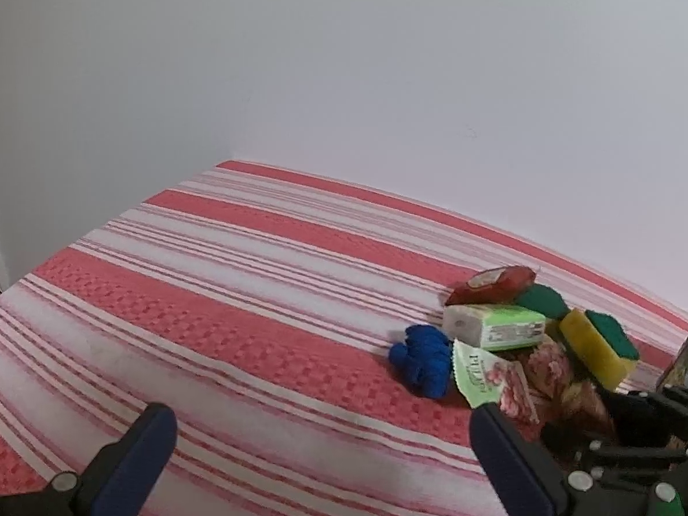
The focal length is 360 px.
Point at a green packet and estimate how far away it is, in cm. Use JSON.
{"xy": [484, 378], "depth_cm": 20.3}
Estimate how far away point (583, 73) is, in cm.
33.1
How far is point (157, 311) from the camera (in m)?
0.228
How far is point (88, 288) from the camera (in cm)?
23.5
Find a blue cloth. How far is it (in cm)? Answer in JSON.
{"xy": [420, 359], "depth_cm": 20.2}
